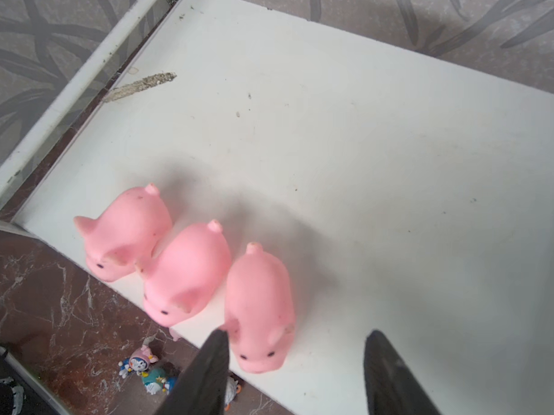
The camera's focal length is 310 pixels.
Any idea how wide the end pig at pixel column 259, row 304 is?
3.0 centimeters
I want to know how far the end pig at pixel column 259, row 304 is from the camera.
12.7 centimeters
